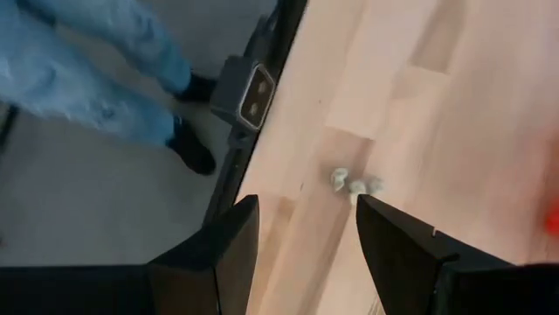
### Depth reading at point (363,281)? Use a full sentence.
Point (363,281) has a depth from the camera of 21.8 cm.

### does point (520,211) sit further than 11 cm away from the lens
Yes.

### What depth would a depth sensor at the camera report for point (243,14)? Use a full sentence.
The camera's distance to point (243,14) comes out to 78.0 cm.

